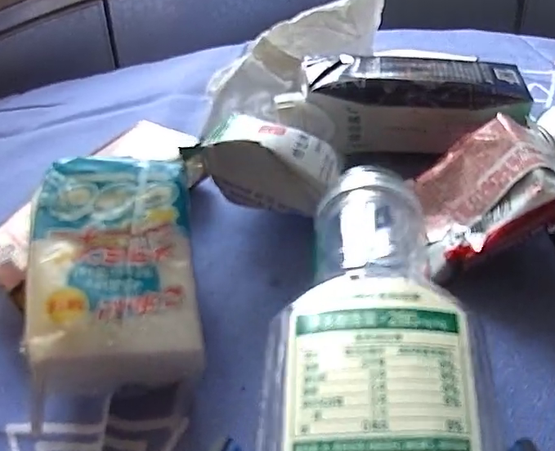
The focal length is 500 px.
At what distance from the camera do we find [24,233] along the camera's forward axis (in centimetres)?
22.5

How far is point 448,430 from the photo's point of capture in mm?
93

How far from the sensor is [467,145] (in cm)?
21.0

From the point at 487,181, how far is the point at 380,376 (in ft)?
0.404

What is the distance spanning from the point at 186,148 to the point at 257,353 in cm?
11.1

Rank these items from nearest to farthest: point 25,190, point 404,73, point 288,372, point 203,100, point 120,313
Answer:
point 288,372 < point 120,313 < point 404,73 < point 25,190 < point 203,100

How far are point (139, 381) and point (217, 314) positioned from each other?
0.052 m

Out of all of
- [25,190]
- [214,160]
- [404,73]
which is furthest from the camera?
[25,190]

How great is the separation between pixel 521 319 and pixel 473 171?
6.6 cm

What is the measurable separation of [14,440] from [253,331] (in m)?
0.108

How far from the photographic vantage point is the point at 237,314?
0.200 metres

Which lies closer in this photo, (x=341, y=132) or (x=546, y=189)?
(x=546, y=189)

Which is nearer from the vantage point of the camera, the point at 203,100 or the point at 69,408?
the point at 69,408

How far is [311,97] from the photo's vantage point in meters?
0.248

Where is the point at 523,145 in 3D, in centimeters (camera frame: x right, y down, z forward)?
(9.7, -3.6, 18.6)

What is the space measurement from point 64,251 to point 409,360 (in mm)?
122

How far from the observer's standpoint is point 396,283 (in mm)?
122

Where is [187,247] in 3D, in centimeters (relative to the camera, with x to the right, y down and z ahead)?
(-3.3, 0.7, 18.1)

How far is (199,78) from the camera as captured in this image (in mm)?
395

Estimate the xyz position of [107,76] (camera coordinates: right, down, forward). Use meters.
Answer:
(-0.166, -0.148, 0.455)

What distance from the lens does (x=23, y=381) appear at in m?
0.189

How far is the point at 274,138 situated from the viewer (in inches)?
8.43

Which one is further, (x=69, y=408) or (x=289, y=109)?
(x=289, y=109)
